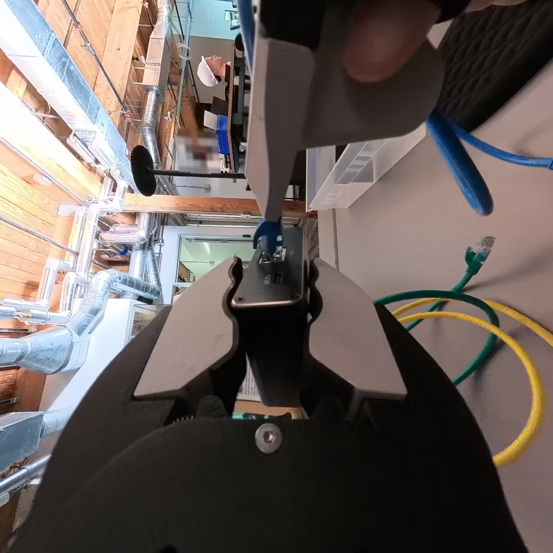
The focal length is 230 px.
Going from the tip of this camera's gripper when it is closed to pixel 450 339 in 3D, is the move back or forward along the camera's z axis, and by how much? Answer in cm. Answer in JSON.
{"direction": "forward", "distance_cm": 11.8}

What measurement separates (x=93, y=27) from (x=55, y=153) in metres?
2.984

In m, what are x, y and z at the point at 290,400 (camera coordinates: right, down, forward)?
(0.007, 0.060, 0.112)

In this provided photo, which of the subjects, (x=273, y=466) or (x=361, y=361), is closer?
(x=273, y=466)

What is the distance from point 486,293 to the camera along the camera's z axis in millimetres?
223

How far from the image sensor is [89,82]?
3.458 metres

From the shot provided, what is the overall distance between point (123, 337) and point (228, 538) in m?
3.236

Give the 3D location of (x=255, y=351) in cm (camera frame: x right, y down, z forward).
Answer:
(-0.9, 3.1, 9.5)

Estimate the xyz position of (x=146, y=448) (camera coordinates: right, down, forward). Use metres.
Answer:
(-0.027, 0.036, 0.049)

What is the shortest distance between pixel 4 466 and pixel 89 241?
2050mm

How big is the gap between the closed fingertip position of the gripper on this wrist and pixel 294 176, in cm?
102.2

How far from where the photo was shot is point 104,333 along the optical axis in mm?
2667

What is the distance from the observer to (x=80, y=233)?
2.758 meters

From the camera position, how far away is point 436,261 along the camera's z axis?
28.5 centimetres

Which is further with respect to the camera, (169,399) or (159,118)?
(159,118)

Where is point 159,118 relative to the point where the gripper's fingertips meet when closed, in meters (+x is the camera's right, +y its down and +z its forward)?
(-2.377, -3.199, 4.568)

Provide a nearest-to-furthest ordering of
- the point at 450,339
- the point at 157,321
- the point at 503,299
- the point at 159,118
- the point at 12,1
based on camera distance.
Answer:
the point at 157,321, the point at 503,299, the point at 450,339, the point at 12,1, the point at 159,118

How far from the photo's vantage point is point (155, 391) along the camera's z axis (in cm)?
6.3

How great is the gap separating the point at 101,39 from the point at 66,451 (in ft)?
19.812

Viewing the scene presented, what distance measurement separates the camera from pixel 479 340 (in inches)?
9.01

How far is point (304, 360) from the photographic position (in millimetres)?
76

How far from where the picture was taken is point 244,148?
279.6cm

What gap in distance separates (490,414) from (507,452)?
0.182 ft

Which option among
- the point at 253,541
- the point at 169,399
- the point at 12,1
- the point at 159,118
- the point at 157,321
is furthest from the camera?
the point at 159,118

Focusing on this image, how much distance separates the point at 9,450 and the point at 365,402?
2.941m

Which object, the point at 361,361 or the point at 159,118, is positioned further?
the point at 159,118

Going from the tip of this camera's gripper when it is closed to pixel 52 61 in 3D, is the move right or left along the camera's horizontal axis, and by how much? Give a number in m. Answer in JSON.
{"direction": "left", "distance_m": 1.823}
